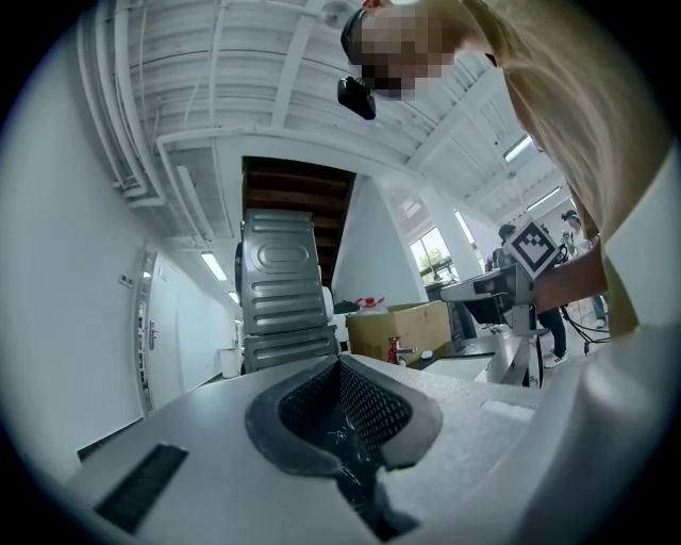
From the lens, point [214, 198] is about 155 centimeters away.
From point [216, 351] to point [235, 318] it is 109 centimeters.
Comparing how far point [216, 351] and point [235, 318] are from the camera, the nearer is point [216, 351].
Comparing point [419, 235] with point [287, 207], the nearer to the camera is point [287, 207].
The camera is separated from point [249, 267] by 85 centimeters.
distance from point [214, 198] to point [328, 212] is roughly 145 centimeters
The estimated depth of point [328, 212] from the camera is 198 centimeters.
